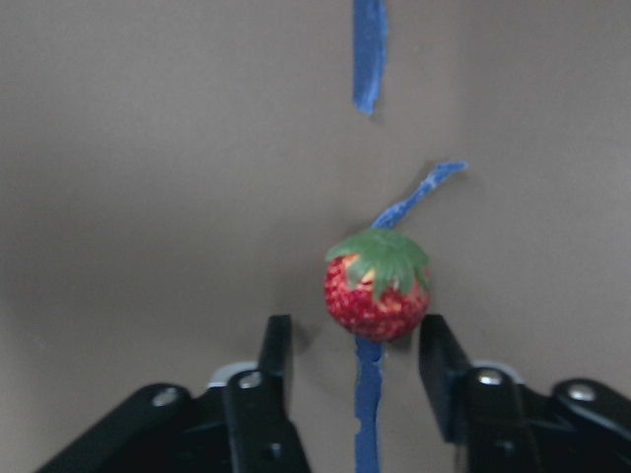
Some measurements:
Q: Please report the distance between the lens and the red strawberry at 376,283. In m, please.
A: 0.123
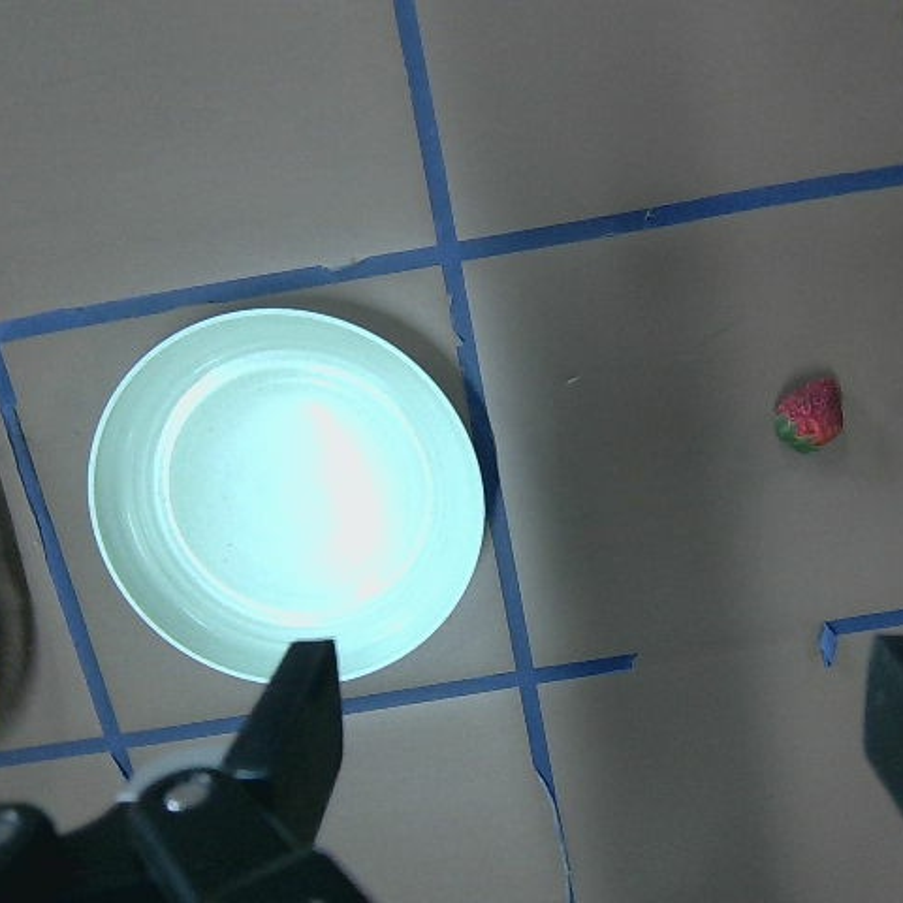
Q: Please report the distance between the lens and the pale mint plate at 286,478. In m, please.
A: 0.457
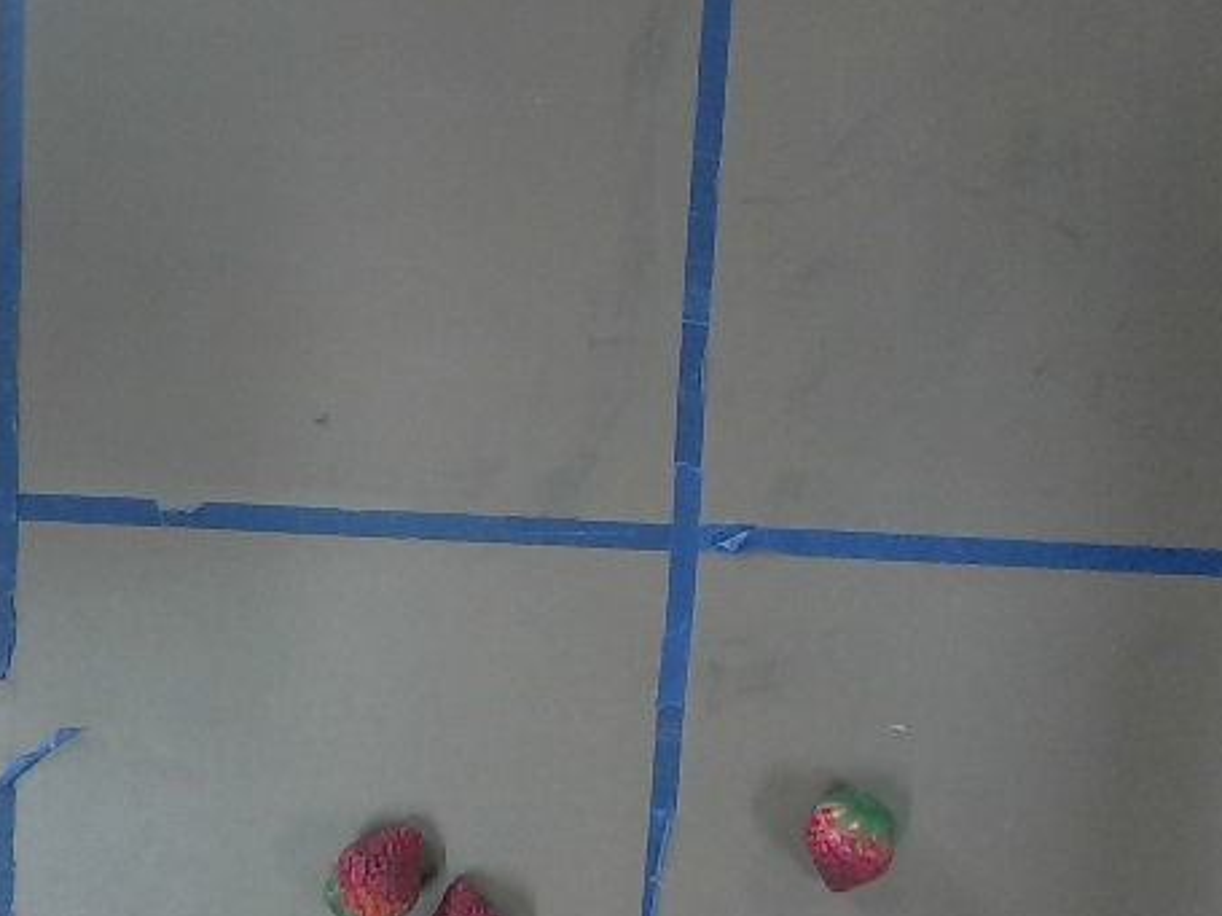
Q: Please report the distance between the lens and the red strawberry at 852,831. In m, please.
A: 0.437
